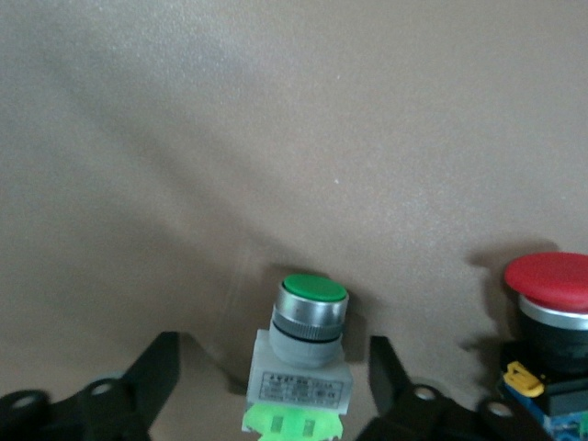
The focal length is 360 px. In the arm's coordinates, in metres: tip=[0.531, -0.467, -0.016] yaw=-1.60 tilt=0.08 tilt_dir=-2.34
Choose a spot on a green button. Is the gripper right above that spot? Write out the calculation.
Green button: pixel (317, 288)
Going straight down, the gripper lands at: (274, 359)
Error right in the picture ≈ 0.018 m
Error up in the picture ≈ 0.043 m
Picture right, in the arm's axes = (cos(yaw), sin(yaw)) = (cos(-1.60), sin(-1.60)) = (-0.029, -1.000)
Picture up, in the arm's axes = (-sin(yaw), cos(yaw)) = (1.000, -0.029)
Move = error right × picture right + error up × picture up = 0.018 × (-0.029, -1.000) + 0.043 × (1.000, -0.029) = (0.042, -0.019) m
New position = tip + move = (0.531, -0.467) + (0.042, -0.019) = (0.573, -0.486) m
Length of the move = √(0.042² + (-0.019)²) = 0.046 m
Lined up (within 0.02 m)? 0.046 ≥ 0.02, so no
